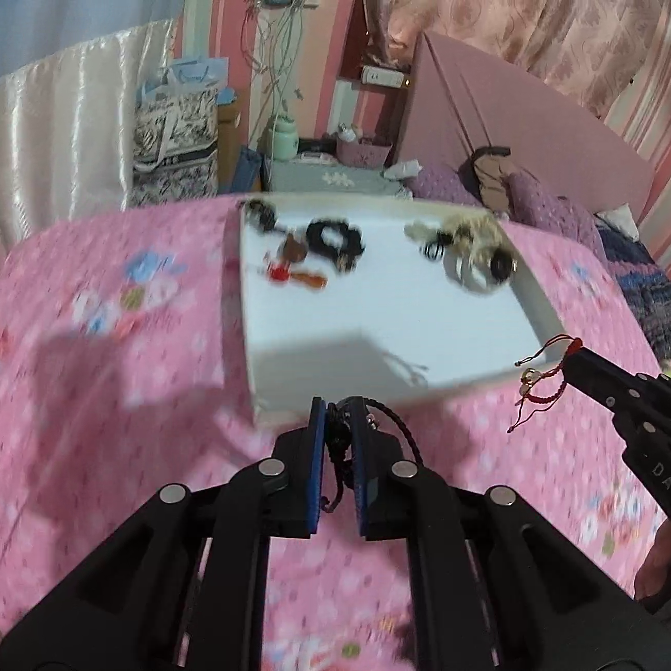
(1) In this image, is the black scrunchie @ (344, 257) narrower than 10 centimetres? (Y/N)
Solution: Y.
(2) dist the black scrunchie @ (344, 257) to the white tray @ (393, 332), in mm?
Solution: 90 millimetres.
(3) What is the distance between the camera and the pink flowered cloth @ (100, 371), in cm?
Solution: 20.5 centimetres.
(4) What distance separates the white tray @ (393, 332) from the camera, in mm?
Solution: 289 millimetres.
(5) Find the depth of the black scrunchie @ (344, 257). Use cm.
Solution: 31.4 centimetres.
